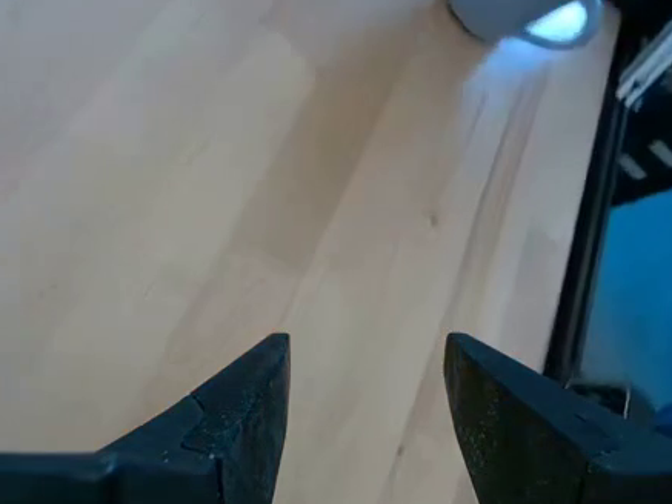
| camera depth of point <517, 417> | 2.9in. |
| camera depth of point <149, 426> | 2.5in. |
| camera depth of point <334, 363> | 10.9in. |
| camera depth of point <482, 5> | 15.4in. |
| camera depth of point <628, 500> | 2.1in. |
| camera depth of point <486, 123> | 15.3in. |
